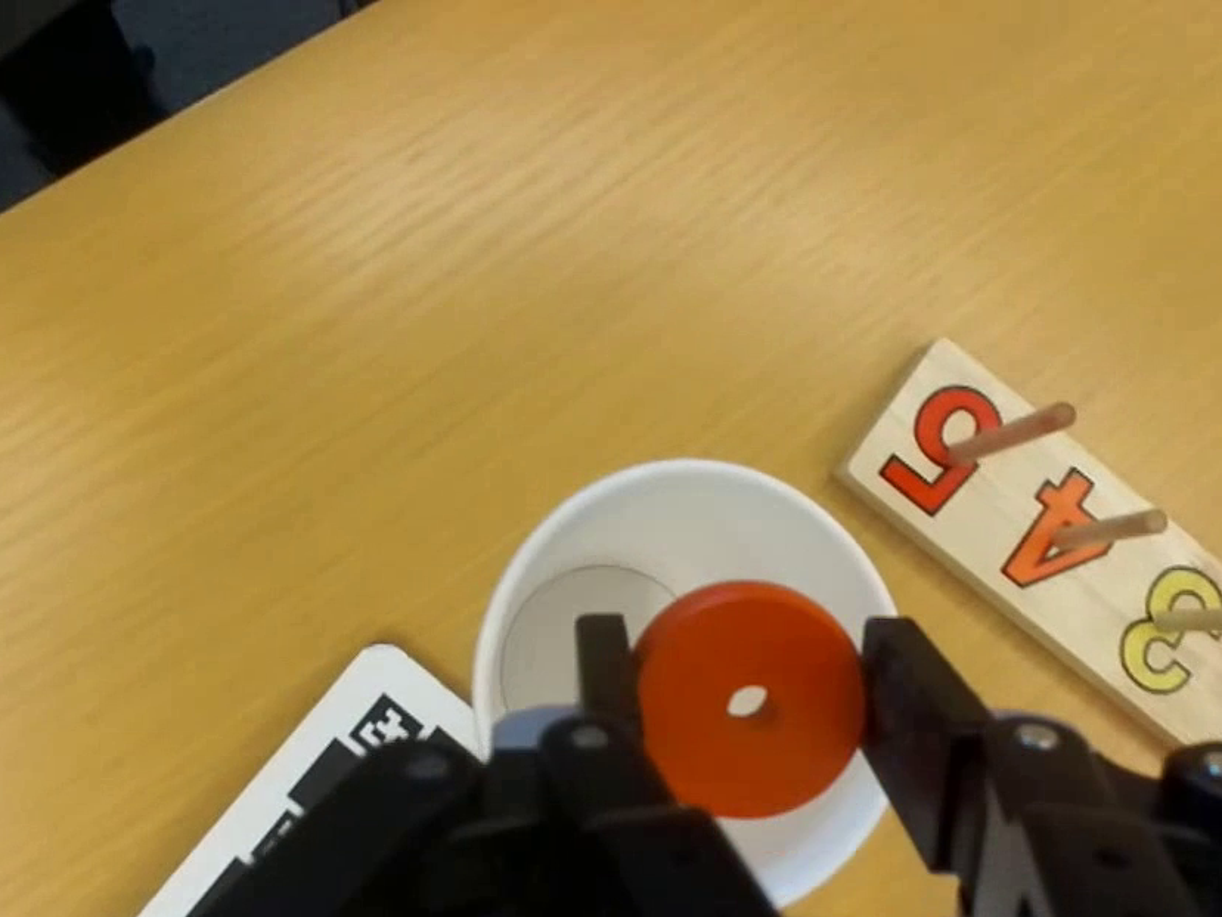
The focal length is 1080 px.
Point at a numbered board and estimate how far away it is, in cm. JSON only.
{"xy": [985, 511], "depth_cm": 32.6}
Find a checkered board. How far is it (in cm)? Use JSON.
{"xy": [388, 703], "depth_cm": 30.3}
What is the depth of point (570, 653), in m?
0.305
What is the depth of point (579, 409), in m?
0.325
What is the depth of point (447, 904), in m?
0.115
